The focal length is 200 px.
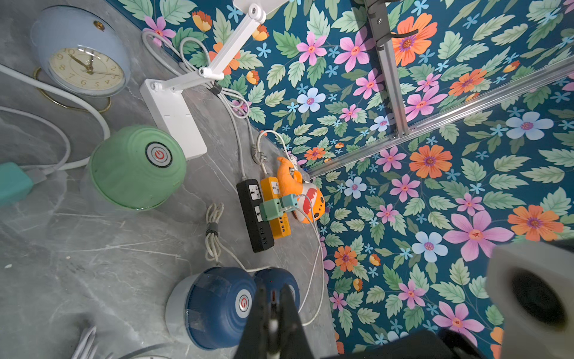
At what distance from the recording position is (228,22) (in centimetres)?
42.0

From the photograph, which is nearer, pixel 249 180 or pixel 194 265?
pixel 194 265

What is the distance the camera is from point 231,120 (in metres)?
0.545

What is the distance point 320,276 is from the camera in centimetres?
68.4

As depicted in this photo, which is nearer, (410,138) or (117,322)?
(117,322)

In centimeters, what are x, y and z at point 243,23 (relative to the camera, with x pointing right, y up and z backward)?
(-4.5, 19.4, -26.4)

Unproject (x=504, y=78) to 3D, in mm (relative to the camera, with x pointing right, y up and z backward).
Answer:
(662, 278, -583)

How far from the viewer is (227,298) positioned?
0.233 m

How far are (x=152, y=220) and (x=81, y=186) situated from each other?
92 millimetres

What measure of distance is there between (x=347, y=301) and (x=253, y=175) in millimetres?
558

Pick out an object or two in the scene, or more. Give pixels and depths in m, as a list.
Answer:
- orange power strip (281, 227): 0.533 m
- alarm clock (84, 59): 0.230 m
- pale green grinder (137, 167): 0.202 m
- navy grinders (214, 307): 0.225 m

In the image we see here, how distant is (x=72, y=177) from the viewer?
0.242 meters

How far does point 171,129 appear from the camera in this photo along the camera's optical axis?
353 millimetres

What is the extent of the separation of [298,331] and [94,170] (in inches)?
9.70

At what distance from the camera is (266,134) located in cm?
69.5

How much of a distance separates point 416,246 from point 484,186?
251mm

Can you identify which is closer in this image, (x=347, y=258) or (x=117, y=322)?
(x=117, y=322)

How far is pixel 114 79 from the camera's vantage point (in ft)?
0.855
